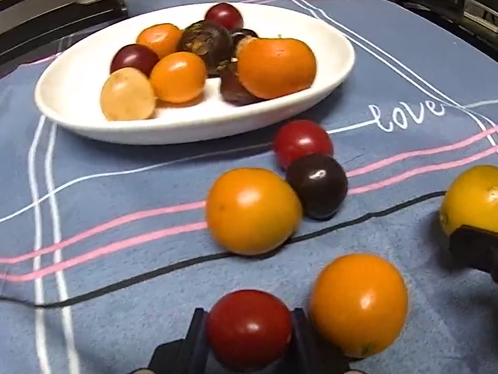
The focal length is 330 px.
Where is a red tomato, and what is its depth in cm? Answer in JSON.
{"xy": [248, 324], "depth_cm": 10.2}
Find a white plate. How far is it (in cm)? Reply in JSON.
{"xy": [67, 88], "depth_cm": 22.1}
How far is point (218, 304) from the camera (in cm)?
11.2
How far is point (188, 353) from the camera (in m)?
0.090
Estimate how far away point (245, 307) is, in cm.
10.6
